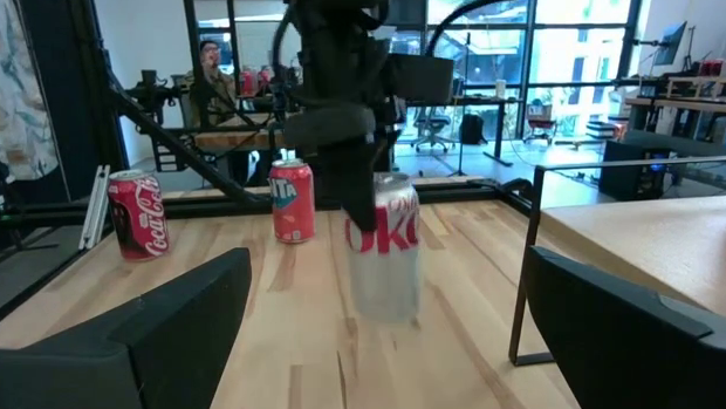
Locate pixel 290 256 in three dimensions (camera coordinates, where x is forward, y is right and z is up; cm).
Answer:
(55.9, -10.6, -7.5)

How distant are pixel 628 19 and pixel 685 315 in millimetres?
5019

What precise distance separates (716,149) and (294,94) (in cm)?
341.1

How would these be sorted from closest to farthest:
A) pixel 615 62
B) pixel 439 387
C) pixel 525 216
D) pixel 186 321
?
1. pixel 186 321
2. pixel 439 387
3. pixel 525 216
4. pixel 615 62

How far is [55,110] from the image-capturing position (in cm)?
280.6

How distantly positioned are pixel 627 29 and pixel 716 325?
499.5 centimetres

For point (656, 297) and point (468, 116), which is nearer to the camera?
point (656, 297)

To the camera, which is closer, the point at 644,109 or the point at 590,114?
the point at 644,109

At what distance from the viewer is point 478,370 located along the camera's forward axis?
33.4 centimetres

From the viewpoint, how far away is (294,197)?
573mm

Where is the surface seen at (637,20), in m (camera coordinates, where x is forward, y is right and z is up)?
(3.827, 2.765, 1.852)

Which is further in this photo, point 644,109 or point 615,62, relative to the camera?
point 615,62

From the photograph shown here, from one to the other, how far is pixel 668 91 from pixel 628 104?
12.86 inches

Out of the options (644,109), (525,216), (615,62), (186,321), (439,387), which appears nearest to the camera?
(186,321)

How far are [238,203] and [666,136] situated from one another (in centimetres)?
349.1

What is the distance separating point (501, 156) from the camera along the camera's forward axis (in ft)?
11.89

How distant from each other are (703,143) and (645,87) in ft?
2.48

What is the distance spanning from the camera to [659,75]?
3.25 metres

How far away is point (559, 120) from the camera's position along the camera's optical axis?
3980 millimetres

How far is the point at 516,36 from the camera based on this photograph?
3804 millimetres

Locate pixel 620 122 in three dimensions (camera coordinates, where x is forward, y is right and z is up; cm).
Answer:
(351.0, 237.0, 75.6)

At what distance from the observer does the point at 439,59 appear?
281 millimetres

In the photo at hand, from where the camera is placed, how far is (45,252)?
0.59 m
